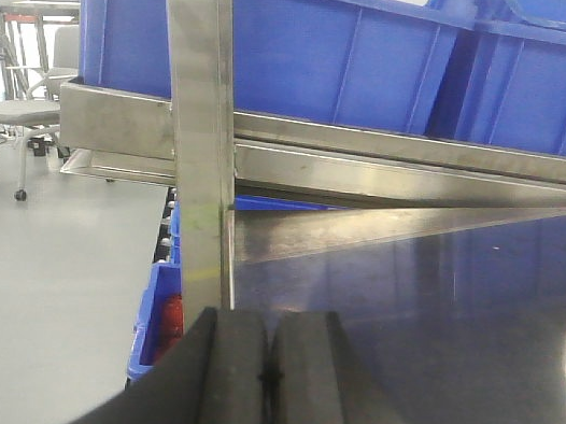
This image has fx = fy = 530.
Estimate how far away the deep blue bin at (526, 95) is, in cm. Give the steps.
Physical span ≈ 14.8 cm
Edges: (519, 148), (537, 28)
Span in the image = sqrt((537 - 519)^2 + (148 - 28)^2) = 121 px
Distance from the camera = focal length * physical span / span in the image = 530 * 14.8 / 121 = 64.8 cm
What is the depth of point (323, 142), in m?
0.632
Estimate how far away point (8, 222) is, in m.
2.523
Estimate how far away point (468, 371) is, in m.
0.330
